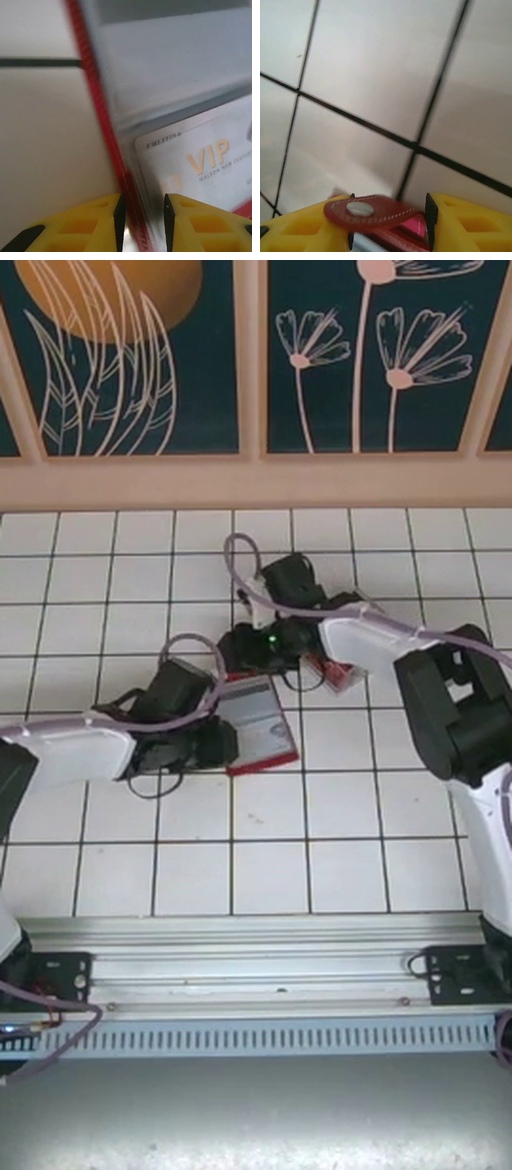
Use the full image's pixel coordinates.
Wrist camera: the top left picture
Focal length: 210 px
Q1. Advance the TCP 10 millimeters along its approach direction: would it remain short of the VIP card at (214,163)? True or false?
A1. True.

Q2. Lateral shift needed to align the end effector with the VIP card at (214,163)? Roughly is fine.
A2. Right by 38 millimeters.

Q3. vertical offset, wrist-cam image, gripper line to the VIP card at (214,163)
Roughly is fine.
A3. Up by 4 millimeters.

